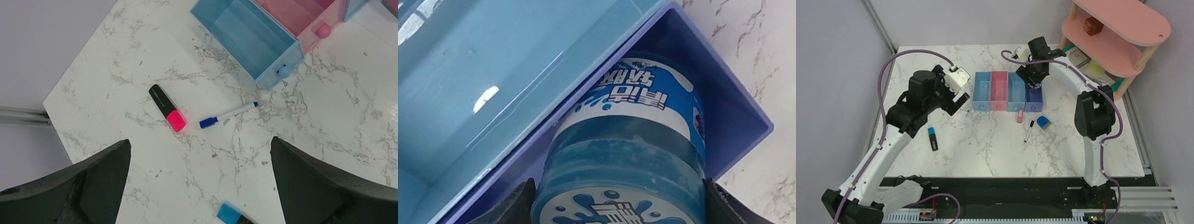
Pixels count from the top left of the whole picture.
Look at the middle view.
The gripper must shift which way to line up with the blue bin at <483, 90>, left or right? left
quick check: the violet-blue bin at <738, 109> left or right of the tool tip right
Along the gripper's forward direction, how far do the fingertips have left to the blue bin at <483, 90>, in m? 0.07
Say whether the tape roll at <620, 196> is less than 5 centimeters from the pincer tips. yes
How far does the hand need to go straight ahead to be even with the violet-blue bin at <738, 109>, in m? 0.04
